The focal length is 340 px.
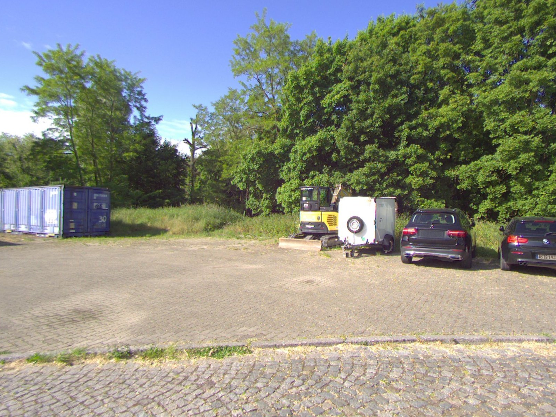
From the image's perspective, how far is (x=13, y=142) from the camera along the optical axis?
71858mm

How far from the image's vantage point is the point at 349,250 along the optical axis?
1176 cm

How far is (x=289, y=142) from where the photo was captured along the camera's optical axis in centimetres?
2900

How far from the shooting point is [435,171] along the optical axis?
22.0 meters

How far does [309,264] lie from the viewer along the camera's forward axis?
9477mm

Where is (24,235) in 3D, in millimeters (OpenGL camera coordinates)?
(-11656, -1176, -15927)

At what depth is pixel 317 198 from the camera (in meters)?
14.5

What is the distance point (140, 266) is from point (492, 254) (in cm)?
1123

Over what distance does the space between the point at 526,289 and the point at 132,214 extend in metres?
22.6

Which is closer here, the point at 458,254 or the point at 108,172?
the point at 458,254

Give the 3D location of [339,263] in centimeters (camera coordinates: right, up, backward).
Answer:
(174, -150, -960)

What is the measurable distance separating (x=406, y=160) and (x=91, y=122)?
90.3 feet

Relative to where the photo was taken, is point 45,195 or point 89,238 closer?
point 89,238

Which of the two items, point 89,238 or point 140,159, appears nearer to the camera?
point 89,238

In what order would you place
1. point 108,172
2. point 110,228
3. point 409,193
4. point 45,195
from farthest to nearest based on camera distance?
point 108,172
point 409,193
point 110,228
point 45,195

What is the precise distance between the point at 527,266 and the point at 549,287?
8.83 feet

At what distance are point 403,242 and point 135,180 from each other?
30896 mm

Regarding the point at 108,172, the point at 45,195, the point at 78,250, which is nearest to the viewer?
the point at 78,250

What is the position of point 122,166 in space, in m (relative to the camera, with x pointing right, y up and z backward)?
(-14.96, 3.87, -33.28)

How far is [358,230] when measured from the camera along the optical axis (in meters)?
12.1

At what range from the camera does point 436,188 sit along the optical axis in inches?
1042

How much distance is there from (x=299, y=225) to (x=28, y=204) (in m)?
15.2

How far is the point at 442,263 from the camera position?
9.68 m
